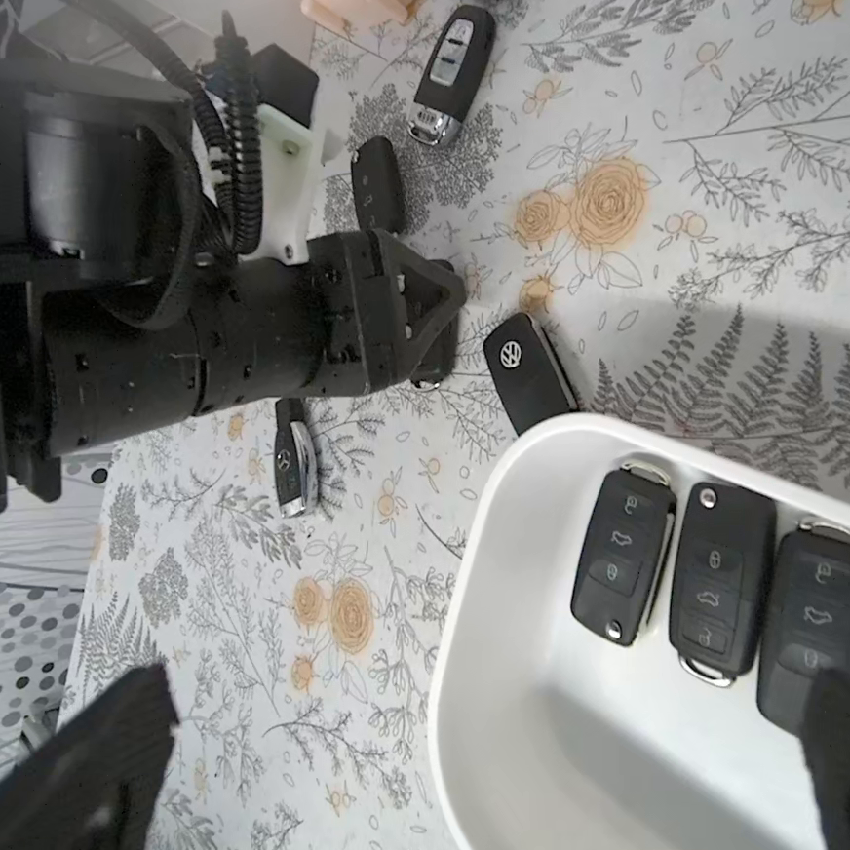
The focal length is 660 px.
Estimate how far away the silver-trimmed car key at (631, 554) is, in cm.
26.4
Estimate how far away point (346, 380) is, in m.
0.286
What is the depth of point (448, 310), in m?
0.353
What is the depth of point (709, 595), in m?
0.246
